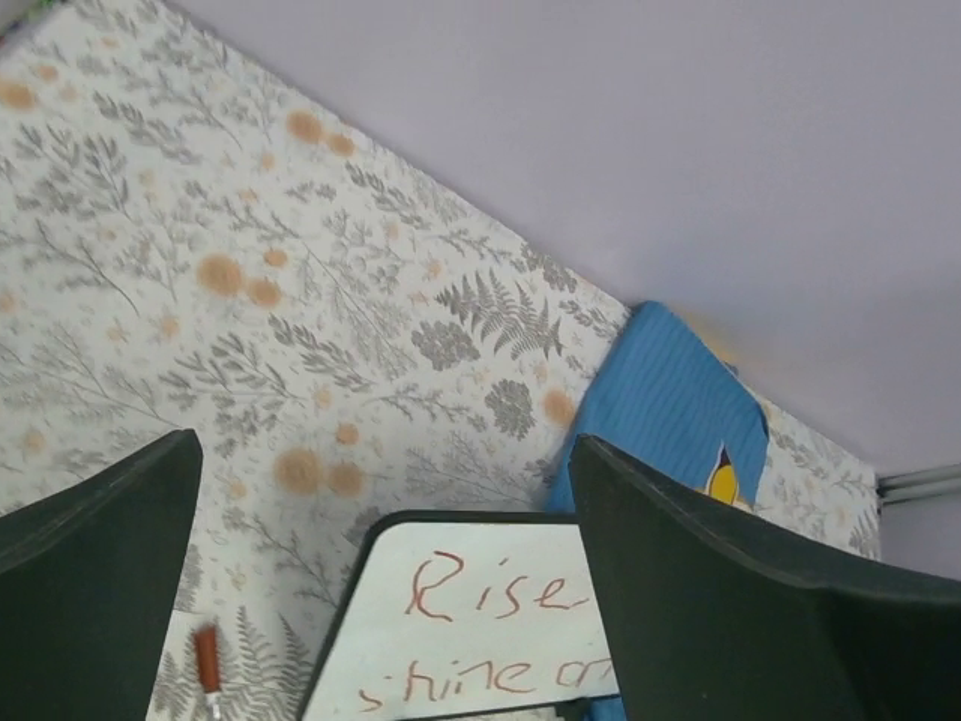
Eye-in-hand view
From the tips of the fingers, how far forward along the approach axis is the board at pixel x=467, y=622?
5.7 centimetres.
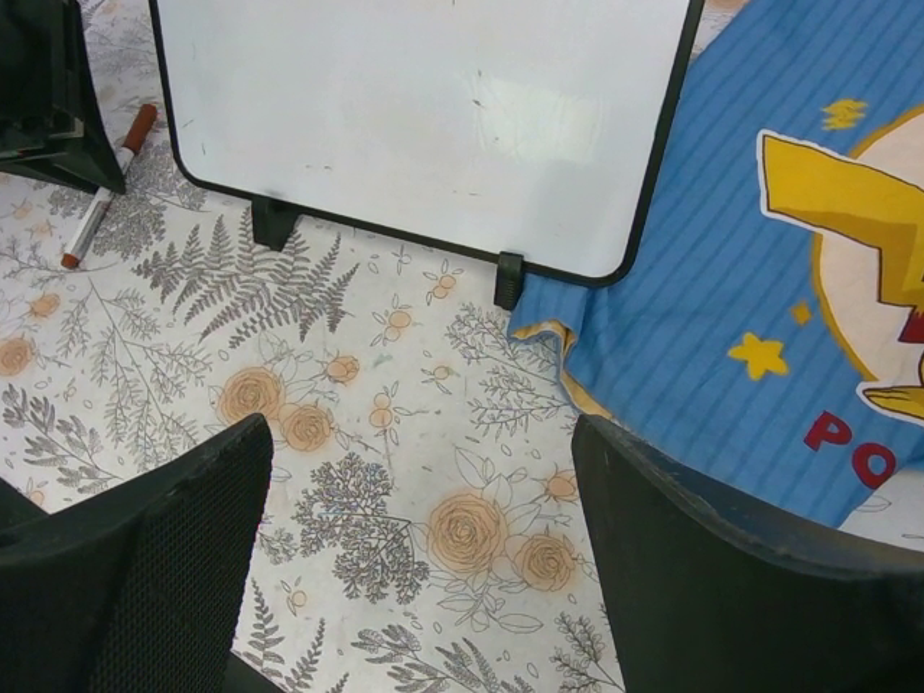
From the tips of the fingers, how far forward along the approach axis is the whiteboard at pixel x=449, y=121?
21.1 centimetres.
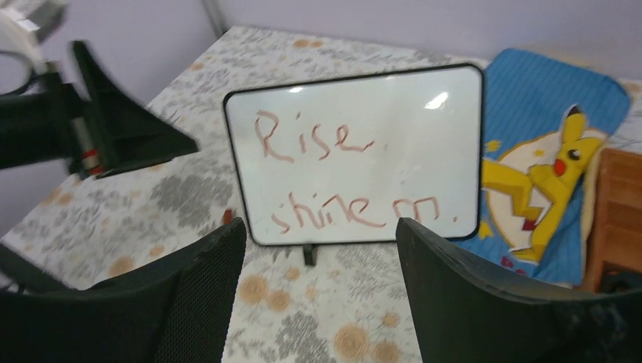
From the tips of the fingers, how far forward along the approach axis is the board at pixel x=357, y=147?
20.0 centimetres.
